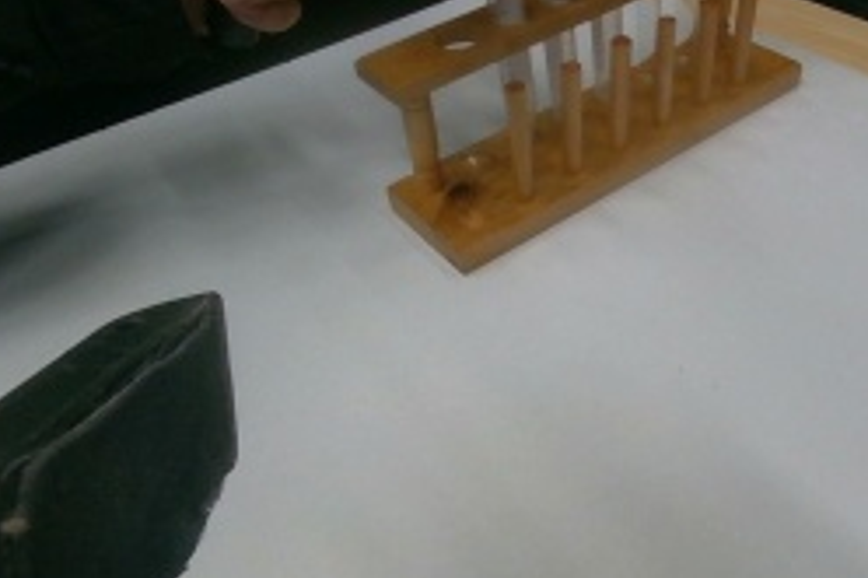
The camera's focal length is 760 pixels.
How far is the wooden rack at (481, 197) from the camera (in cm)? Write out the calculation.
Physical size ≈ 9.1 cm
Opposite edges: (556, 4), (626, 179)
Size in the image = sqrt((626 - 556)^2 + (179 - 4)^2) = 188 px
Distance = focal length * physical size / size in the image = 760 * 9.1 / 188 = 36.8 cm
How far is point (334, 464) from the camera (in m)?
0.280
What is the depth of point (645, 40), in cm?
50.8
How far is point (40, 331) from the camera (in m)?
0.343
